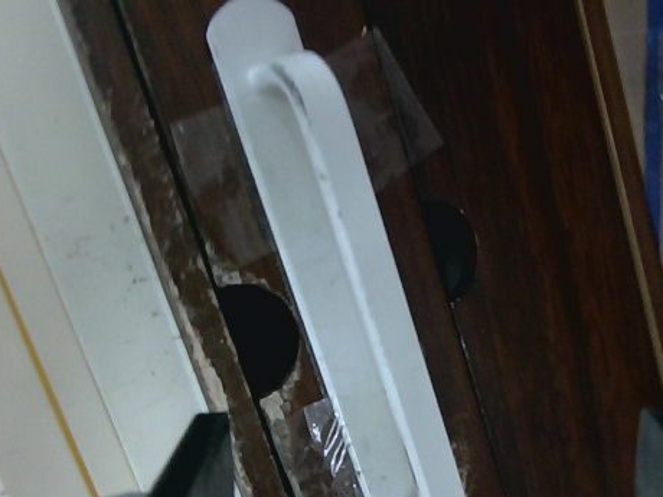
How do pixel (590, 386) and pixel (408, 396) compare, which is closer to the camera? pixel (408, 396)
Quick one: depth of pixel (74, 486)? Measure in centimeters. 20.6
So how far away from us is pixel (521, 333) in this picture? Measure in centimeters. 26.9
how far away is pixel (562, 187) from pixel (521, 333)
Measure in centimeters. 6.3
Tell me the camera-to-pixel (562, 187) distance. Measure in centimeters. 27.5
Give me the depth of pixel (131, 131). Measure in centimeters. 20.4
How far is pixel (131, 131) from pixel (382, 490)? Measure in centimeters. 14.4
